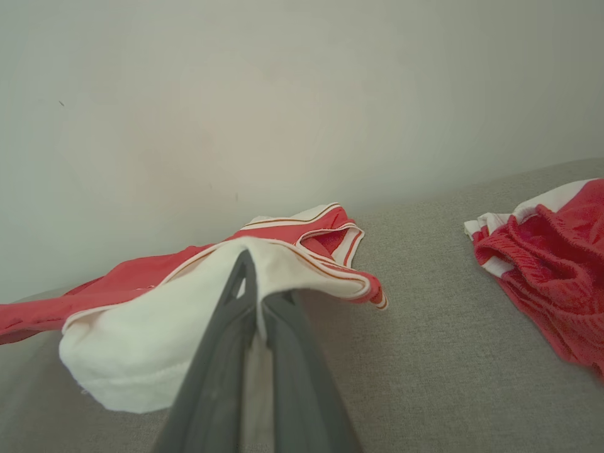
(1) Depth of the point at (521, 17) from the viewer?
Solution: ~40.4 cm.
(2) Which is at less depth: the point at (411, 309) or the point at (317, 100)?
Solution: The point at (411, 309).
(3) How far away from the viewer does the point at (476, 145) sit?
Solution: ~48.6 cm.
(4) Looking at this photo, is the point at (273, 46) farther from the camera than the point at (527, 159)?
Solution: No.
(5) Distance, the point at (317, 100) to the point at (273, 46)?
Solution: ~9.1 cm.
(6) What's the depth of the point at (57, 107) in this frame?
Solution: ~46.3 cm.
